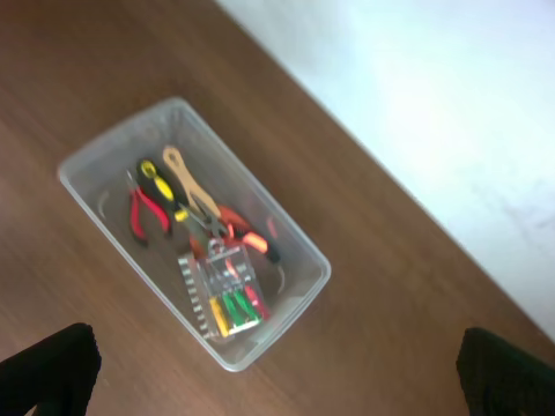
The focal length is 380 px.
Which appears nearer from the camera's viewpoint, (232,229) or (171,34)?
(232,229)

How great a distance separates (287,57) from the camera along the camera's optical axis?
686mm

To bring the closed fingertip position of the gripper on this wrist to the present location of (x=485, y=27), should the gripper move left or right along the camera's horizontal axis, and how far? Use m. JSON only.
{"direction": "right", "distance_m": 0.247}

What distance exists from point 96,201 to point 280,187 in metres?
0.276

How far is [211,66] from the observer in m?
0.654

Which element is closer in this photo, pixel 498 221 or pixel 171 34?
pixel 498 221

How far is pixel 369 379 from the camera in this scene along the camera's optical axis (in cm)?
56.3

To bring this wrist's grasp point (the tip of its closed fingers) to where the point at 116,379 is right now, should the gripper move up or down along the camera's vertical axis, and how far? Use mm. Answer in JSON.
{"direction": "down", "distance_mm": 178}

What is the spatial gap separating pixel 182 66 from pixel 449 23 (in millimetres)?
414

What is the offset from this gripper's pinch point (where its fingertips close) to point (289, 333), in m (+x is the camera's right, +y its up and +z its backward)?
(0.018, -0.149, -0.453)

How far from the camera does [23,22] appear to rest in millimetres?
572

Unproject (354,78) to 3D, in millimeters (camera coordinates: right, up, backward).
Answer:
(127, 214, -616)

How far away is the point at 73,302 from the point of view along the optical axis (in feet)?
1.556

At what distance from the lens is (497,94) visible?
481 mm

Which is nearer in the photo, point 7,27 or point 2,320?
point 2,320

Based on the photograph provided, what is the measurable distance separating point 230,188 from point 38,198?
258 mm

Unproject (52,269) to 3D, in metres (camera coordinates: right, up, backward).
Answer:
(-0.288, -0.079, -0.478)

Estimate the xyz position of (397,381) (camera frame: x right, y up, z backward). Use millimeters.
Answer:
(185, -268, -575)

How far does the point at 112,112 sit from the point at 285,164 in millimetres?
282

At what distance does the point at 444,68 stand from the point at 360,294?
0.355 metres

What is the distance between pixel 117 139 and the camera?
0.467 metres

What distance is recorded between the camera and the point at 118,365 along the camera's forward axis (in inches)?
18.39

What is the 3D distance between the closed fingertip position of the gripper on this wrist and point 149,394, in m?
0.452

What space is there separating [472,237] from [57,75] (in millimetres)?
737

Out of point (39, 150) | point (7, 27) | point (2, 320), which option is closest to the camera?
point (2, 320)

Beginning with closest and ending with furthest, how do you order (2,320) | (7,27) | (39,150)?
(2,320), (39,150), (7,27)

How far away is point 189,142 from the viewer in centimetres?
55.5
